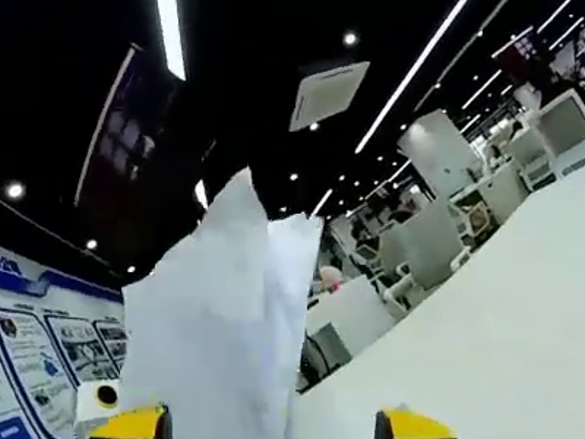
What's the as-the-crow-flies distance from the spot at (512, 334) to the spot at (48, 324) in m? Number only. 3.03
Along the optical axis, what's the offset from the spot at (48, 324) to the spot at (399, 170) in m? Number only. 3.78
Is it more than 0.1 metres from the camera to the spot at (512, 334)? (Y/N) Y
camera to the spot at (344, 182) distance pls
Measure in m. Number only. 5.77
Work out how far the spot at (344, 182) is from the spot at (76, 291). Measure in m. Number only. 4.78
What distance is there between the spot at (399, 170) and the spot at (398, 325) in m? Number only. 5.69
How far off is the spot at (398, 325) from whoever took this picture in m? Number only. 0.53
